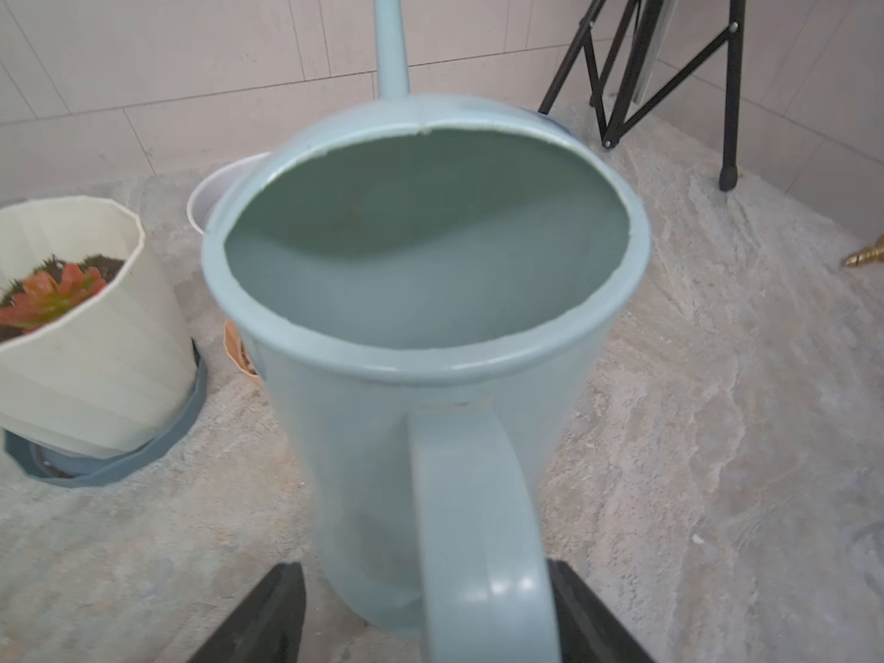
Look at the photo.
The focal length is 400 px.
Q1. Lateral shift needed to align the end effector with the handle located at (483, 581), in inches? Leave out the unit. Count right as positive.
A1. +0.3

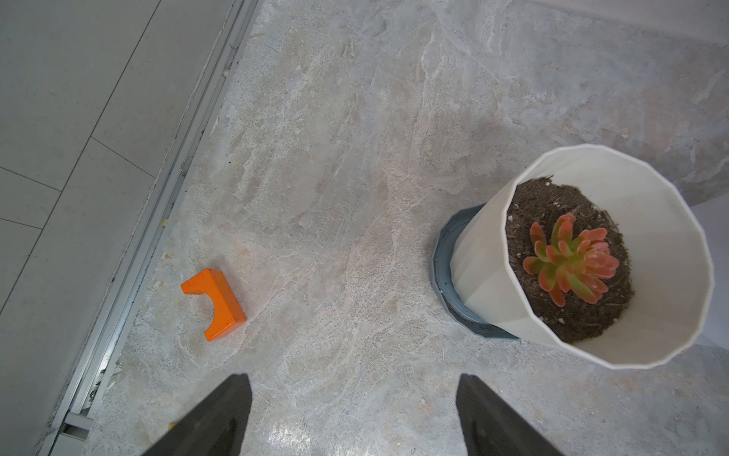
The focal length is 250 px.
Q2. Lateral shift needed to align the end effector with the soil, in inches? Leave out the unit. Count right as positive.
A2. +6.3

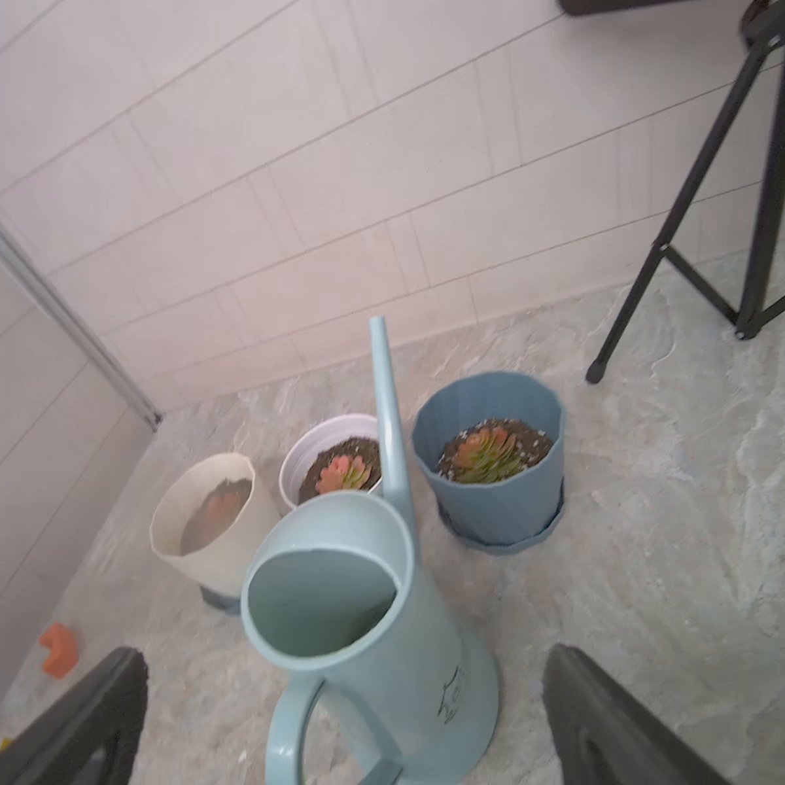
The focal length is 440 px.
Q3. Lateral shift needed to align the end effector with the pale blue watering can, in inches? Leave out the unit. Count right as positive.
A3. +0.6

